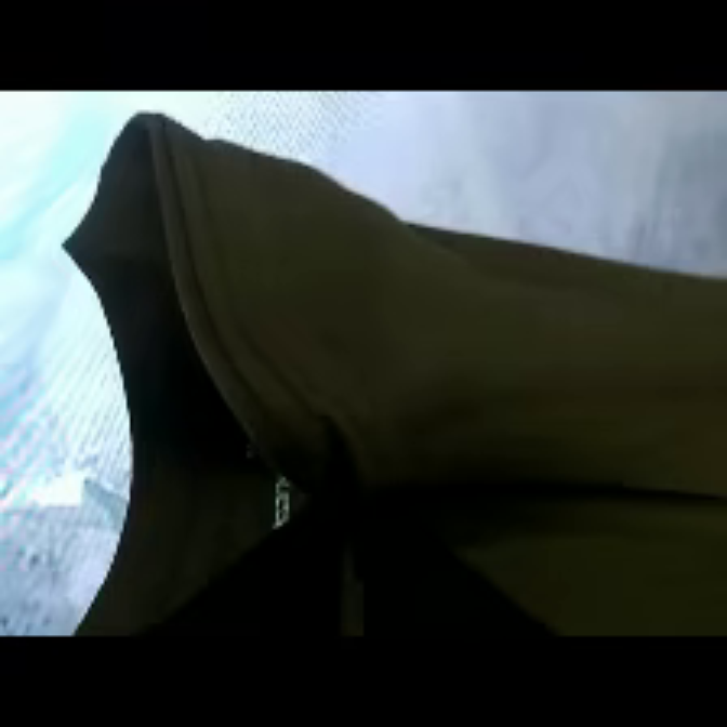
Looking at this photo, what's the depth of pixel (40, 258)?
0.247m.

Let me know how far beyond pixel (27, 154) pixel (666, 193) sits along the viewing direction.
0.093m.

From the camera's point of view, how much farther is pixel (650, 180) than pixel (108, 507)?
0.064m.

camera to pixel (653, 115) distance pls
0.328m.

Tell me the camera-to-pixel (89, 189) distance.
0.250m.

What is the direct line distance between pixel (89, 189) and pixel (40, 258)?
0.027m.

